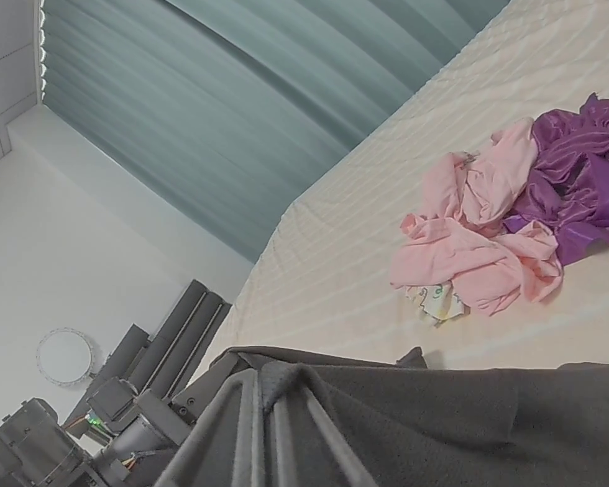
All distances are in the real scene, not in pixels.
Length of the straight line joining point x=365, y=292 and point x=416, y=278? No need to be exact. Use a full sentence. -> Measured point to point, point x=365, y=292 and point x=416, y=278 are 20 centimeters apart.
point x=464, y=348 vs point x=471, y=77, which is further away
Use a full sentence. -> Looking at point x=464, y=348 and point x=471, y=77, the one further back is point x=471, y=77.
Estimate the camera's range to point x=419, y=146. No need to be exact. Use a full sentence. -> The range from the camera to point x=419, y=146 is 88 centimeters.
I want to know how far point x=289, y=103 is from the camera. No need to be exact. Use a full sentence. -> In this image, the depth of point x=289, y=103 is roughly 177 centimeters.
